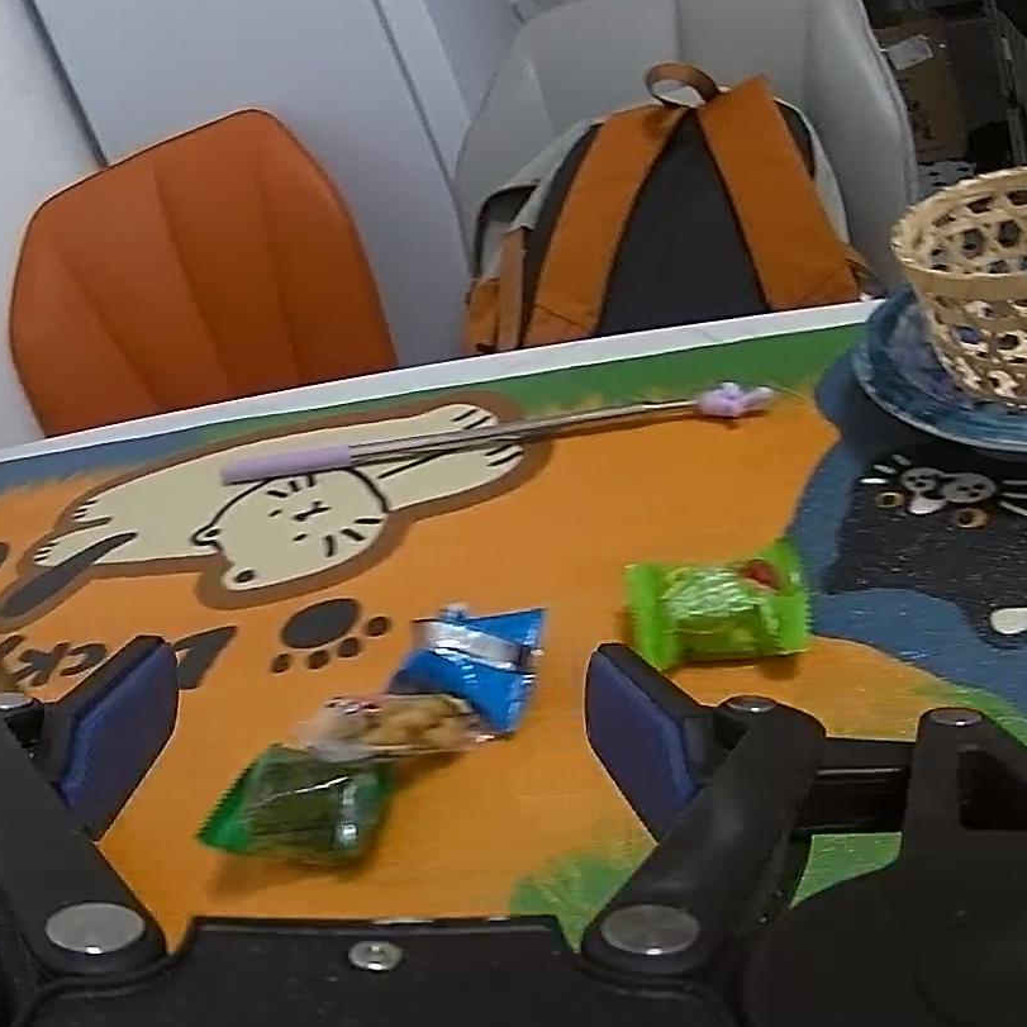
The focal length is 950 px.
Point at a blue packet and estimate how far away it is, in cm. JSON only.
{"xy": [478, 659], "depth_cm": 31.3}
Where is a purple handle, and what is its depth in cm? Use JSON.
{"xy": [281, 465], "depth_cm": 54.7}
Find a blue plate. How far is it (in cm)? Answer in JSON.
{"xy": [900, 374], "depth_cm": 34.8}
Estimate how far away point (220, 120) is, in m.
1.177
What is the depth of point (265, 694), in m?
0.376
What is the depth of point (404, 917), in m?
0.256
